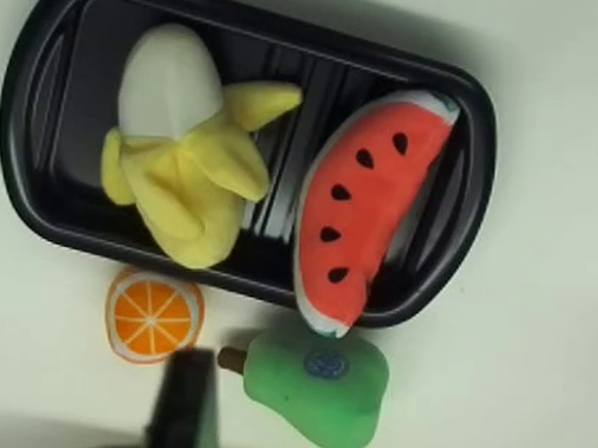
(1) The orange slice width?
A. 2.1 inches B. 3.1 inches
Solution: A. 2.1 inches
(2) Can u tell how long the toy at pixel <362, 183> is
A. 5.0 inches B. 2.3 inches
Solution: A. 5.0 inches
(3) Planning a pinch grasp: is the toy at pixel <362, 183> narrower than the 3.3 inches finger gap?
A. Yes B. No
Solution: A. Yes
